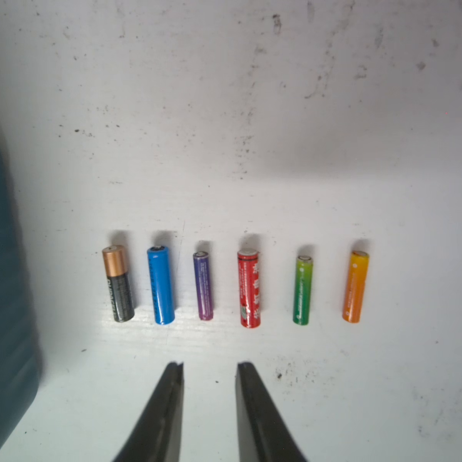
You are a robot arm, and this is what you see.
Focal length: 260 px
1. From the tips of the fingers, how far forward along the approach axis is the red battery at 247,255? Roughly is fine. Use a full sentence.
The fingertips would draw even with the red battery at 247,255 after a forward move of 7 centimeters.
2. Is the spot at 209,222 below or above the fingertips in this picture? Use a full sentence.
The spot at 209,222 appears above the fingertips in the picture.
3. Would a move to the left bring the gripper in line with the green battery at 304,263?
No
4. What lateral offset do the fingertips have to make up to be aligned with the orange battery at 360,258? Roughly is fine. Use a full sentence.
The off-center distance of the orange battery at 360,258 from the gripper centerline is 10 centimeters to the right.
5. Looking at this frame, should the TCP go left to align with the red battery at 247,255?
No
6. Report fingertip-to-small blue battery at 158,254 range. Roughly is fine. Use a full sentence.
The gap between the jaw tips and the small blue battery at 158,254 is about 8 centimeters.
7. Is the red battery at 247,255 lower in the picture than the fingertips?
No.
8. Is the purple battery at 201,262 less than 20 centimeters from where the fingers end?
Yes
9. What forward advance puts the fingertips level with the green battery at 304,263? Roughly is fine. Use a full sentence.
To be level with the green battery at 304,263, the gripper must still advance 7 centimeters.
